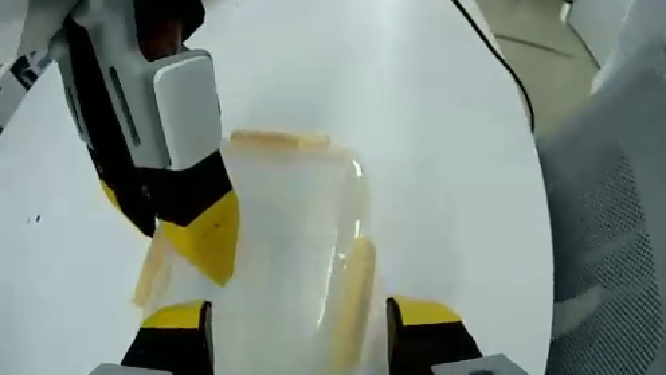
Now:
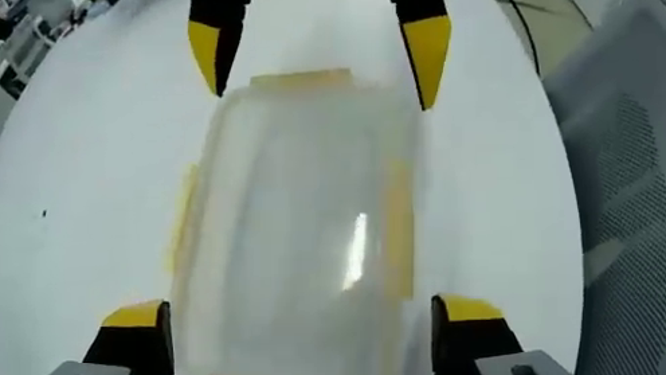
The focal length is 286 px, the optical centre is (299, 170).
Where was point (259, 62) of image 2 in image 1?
[253, 102]
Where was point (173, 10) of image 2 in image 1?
hidden
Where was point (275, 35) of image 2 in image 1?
[273, 75]
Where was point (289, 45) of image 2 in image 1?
[284, 87]
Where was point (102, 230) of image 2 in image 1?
[90, 246]
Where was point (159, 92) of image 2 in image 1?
hidden
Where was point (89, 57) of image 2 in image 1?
hidden
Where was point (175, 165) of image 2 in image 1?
hidden
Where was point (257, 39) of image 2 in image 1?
[254, 77]
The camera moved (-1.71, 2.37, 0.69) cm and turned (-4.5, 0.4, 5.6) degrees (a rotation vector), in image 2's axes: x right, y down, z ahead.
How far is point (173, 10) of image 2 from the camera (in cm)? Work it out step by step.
Same point in image 1: hidden, so can't triangulate
Estimated depth ≈ 41.0 cm
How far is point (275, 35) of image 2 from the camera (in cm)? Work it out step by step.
Same point in image 1: (273, 75)
Lens distortion: too large to triangulate
Estimated depth ≈ 30.0 cm
